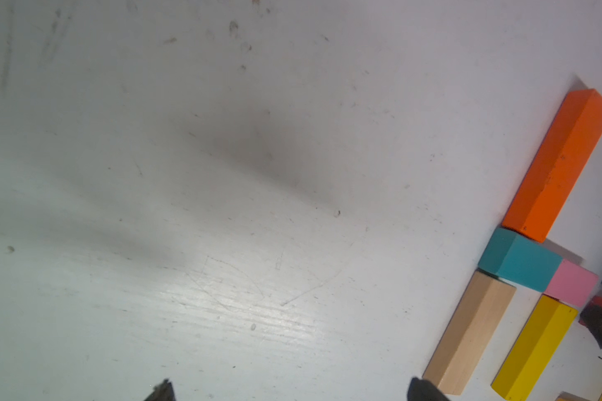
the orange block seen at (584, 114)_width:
1.2 inches
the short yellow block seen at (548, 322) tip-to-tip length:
3.5 inches
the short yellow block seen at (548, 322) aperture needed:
1.3 inches
